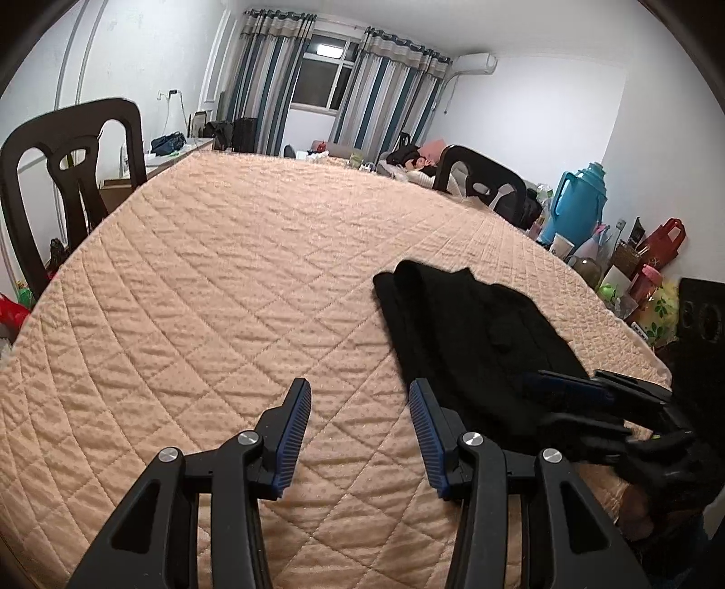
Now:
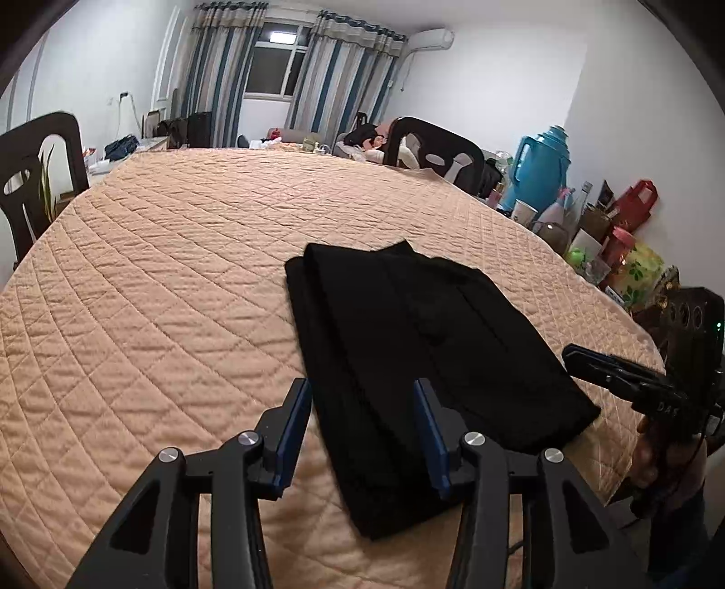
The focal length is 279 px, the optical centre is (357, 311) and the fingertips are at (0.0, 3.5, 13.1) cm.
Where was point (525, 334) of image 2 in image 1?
[566, 355]
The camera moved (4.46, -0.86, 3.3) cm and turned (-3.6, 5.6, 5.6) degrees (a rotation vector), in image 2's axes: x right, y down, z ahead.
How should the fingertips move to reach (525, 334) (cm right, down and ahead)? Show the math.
In image 1: (566, 355)
Lens distortion: too large to triangulate
Depth: about 21.2 cm
Right of the camera: about 14.7 cm
Down from the camera: about 2.0 cm
From the fingertips = (right, down, depth) - fingertips = (14.7, 2.0, 21.2) - (0.0, 3.5, 13.1) = (14.7, -1.5, 8.1) cm
Between the fingers? no
